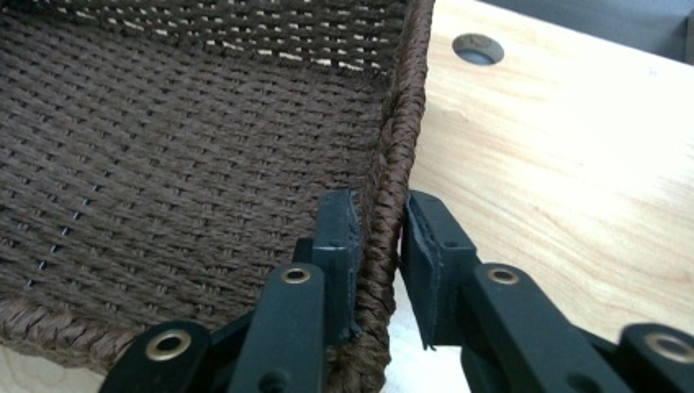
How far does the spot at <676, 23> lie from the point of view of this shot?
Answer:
approx. 1439 millimetres
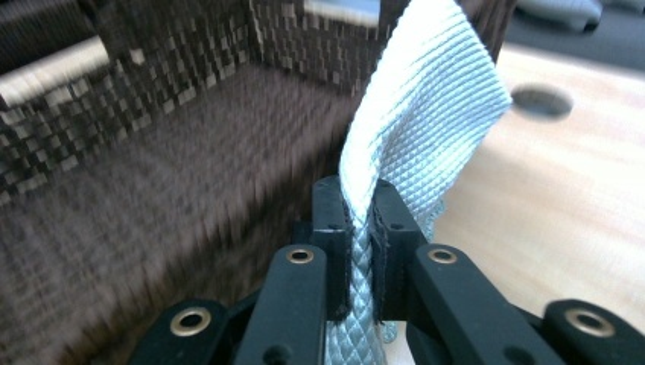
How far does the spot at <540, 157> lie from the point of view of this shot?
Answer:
approx. 251 millimetres
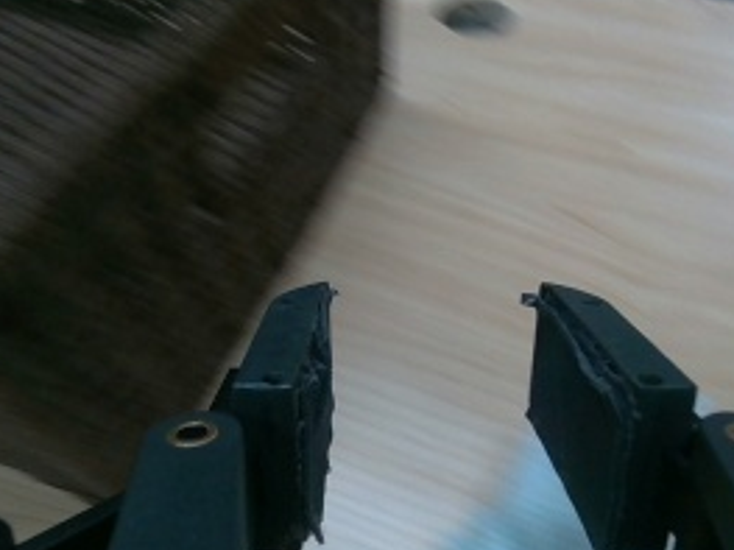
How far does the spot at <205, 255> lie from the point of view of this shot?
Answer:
approx. 206 millimetres
